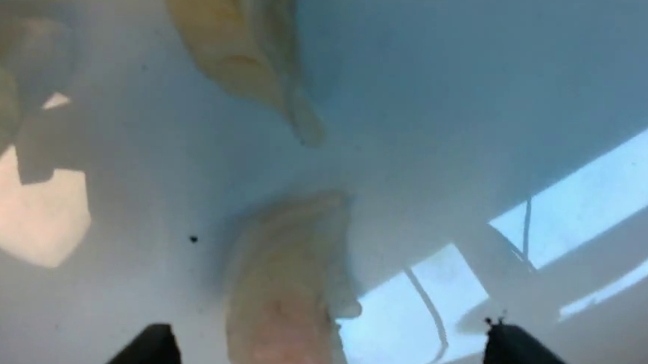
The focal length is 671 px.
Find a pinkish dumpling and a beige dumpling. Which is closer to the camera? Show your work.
Pinkish dumpling: at (283, 311), depth ~ 13.9 cm
Beige dumpling: at (236, 20), depth ~ 10.1 cm
Depths: 10.1 < 13.9
Answer: beige dumpling
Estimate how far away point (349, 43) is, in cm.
12.3
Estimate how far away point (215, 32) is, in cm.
10.1
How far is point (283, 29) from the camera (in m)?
0.109
